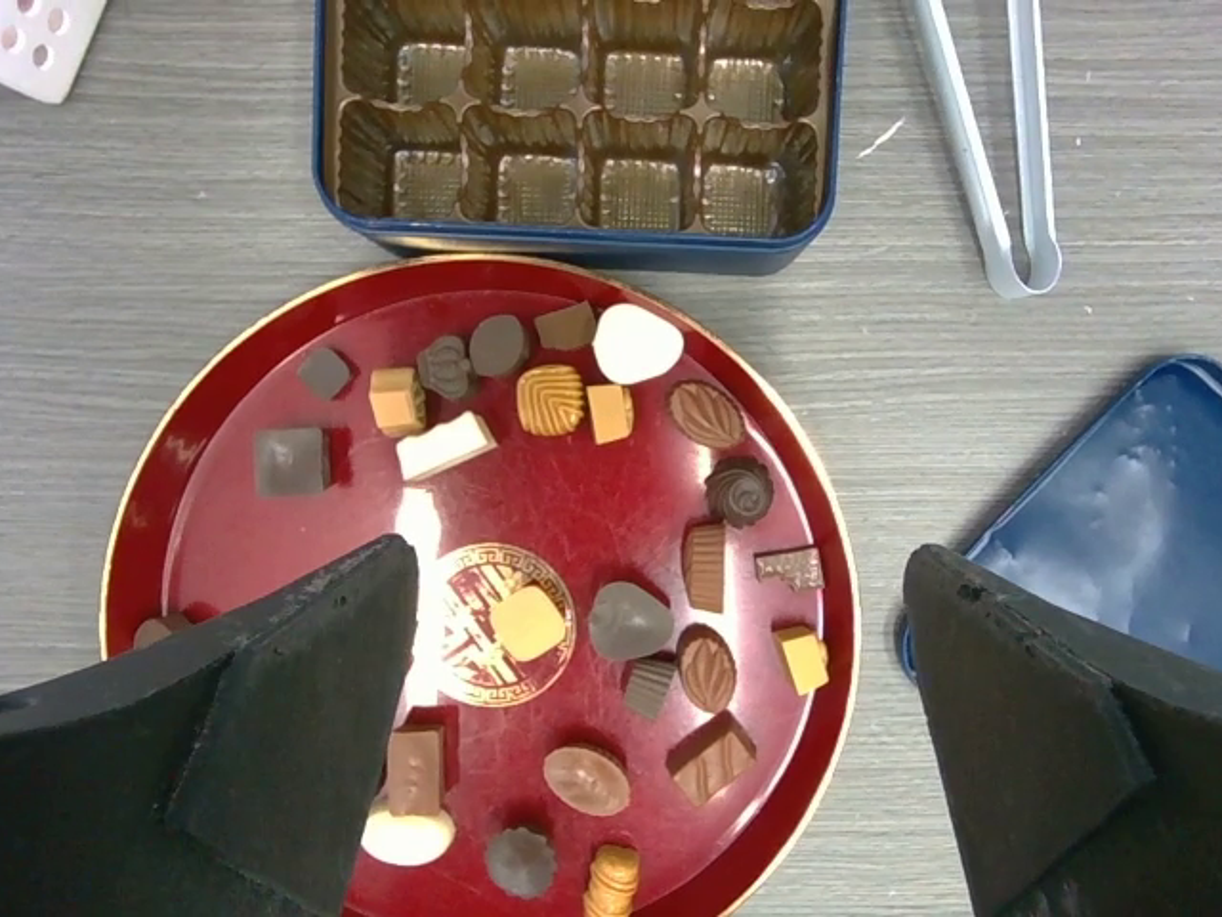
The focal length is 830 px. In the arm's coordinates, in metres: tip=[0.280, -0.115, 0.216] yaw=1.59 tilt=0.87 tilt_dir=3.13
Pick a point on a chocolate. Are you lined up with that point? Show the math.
Chocolate: at (632, 619)
Spot straight below the gripper: (648, 505)
Error right in the image ≈ -0.007 m
Error up in the image ≈ -0.044 m
Image right, in the arm's axes = (cos(yaw), sin(yaw)) = (cos(1.59), sin(1.59)) = (-0.019, 1.000)
Image up, in the arm's axes = (-sin(yaw), cos(yaw)) = (-1.000, -0.019)
Move = error right × image right + error up × image up = -0.007 × (-0.019, 1.000) + (-0.044) × (-1.000, -0.019) = (0.044, -0.006) m
Target = tip + move = (0.280, -0.115) + (0.044, -0.006) = (0.324, -0.121) m
Distance to move = √(0.044² + (-0.006)²) = 0.044 m
Lined up (within 0.02 m)? 0.044 ≥ 0.02, so no
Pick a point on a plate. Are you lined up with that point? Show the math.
Plate: at (533, 501)
Spot straight below the gripper: (648, 505)
Error right in the image ≈ -0.048 m
Error up in the image ≈ 0.002 m
Image right, in the arm's axes = (cos(yaw), sin(yaw)) = (cos(1.59), sin(1.59)) = (-0.019, 1.000)
Image up, in the arm's axes = (-sin(yaw), cos(yaw)) = (-1.000, -0.019)
Move = error right × image right + error up × image up = -0.048 × (-0.019, 1.000) + 0.002 × (-1.000, -0.019) = (-0.001, -0.048) m
Target = tip + move = (0.280, -0.115) + (-0.001, -0.048) = (0.279, -0.163) m
Distance to move = √((-0.001)² + (-0.048)²) = 0.048 m
Lined up (within 0.02 m)? 0.048 ≥ 0.02, so no
